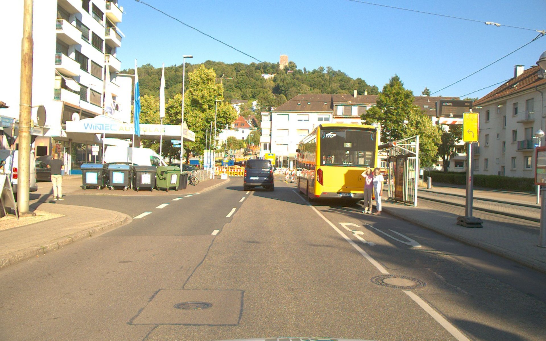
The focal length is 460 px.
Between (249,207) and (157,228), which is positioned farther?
(249,207)

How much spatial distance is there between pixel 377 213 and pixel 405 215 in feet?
5.06

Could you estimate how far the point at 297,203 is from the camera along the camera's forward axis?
64.4ft

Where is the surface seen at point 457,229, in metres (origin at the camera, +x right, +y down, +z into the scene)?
(4.45, 1.46, 11.36)

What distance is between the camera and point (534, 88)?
4724cm

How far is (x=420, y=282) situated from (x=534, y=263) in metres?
2.61

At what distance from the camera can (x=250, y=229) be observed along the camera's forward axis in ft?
38.4

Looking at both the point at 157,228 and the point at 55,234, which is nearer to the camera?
the point at 55,234

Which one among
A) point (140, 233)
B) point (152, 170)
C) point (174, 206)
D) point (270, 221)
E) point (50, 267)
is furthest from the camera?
point (152, 170)

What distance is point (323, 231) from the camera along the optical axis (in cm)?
1137

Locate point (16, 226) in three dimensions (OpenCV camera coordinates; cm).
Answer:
(-623, 133, 1094)

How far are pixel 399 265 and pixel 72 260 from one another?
5.55 meters

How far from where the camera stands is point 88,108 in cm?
4394

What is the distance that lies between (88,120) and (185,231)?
28699mm

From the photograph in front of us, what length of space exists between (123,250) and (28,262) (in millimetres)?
1622

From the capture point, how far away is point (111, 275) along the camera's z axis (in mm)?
6638

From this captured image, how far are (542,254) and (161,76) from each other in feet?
81.6

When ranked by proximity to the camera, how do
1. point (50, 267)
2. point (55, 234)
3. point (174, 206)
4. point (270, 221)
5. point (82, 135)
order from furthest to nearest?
point (82, 135), point (174, 206), point (270, 221), point (55, 234), point (50, 267)

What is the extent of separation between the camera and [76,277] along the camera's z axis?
6.55 metres

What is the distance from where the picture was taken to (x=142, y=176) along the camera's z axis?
26756 mm

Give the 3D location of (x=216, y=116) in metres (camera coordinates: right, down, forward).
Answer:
(-8.09, -6.51, 61.37)

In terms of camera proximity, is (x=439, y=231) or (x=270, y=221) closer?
(x=439, y=231)

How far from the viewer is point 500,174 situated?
5536cm
